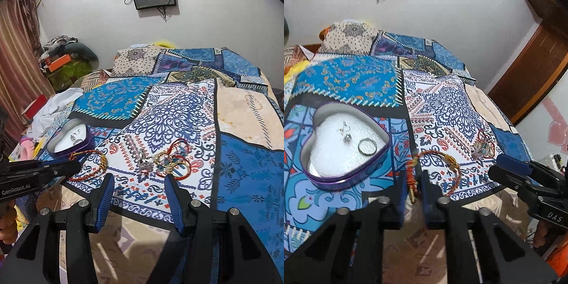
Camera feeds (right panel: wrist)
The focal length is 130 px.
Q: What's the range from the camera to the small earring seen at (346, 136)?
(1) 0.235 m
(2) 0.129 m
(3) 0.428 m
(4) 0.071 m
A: 2
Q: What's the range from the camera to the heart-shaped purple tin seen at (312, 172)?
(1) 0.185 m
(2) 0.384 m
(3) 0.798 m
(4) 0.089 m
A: 4
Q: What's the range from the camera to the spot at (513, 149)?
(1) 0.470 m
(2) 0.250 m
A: 2
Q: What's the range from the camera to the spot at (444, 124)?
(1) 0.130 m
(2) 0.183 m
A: 2
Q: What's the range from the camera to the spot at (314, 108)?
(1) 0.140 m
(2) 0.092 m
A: 1
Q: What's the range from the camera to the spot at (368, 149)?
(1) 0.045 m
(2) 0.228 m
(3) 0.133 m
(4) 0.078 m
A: 3
